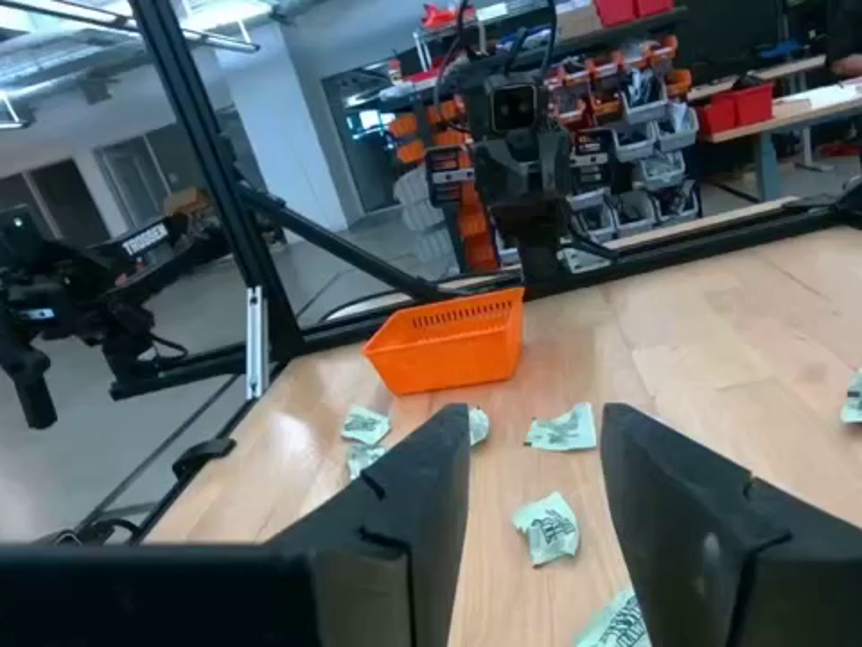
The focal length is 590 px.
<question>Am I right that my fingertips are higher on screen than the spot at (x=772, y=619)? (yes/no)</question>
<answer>Yes.</answer>
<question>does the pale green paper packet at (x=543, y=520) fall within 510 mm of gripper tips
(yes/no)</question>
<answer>Yes.</answer>
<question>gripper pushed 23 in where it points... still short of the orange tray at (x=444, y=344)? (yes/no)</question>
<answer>No.</answer>
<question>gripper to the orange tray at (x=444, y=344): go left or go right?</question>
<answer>Left.</answer>
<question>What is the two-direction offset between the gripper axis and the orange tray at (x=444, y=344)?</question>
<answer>43 mm to the left; 145 mm down.</answer>
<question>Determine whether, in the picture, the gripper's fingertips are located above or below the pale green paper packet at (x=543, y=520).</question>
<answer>Above.</answer>
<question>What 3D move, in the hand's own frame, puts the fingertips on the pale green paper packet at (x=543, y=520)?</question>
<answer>28 mm to the right; 175 mm down; 194 mm forward.</answer>
